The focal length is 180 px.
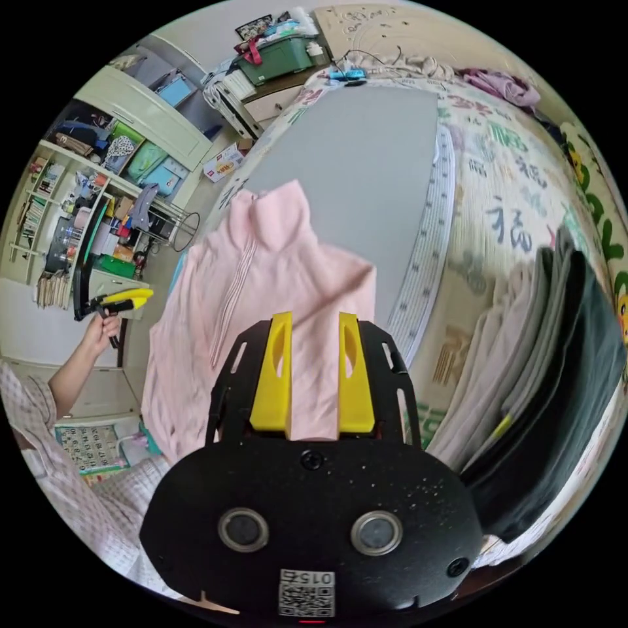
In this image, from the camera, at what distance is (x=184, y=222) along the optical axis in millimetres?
1227

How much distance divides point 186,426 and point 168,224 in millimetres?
1669

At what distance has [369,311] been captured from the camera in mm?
233

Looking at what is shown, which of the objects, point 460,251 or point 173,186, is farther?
point 173,186

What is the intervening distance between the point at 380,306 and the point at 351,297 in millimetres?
41

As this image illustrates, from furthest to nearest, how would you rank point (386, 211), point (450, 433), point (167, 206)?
point (167, 206) → point (386, 211) → point (450, 433)

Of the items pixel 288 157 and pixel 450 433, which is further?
pixel 288 157

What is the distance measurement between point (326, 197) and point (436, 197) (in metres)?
0.191

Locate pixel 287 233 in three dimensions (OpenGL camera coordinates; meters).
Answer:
(-0.043, 0.145, -0.298)

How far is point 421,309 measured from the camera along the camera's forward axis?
216 millimetres

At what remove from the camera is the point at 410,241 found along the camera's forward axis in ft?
0.753

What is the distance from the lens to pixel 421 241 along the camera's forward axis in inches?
8.80

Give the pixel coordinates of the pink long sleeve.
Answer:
(261, 281)

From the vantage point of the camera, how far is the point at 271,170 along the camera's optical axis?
0.360m

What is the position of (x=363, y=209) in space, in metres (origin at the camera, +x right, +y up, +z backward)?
(0.083, 0.174, -0.261)

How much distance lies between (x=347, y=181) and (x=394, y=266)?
0.622ft

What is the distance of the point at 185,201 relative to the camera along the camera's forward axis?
1243mm

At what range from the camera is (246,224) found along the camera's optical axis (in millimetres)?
321
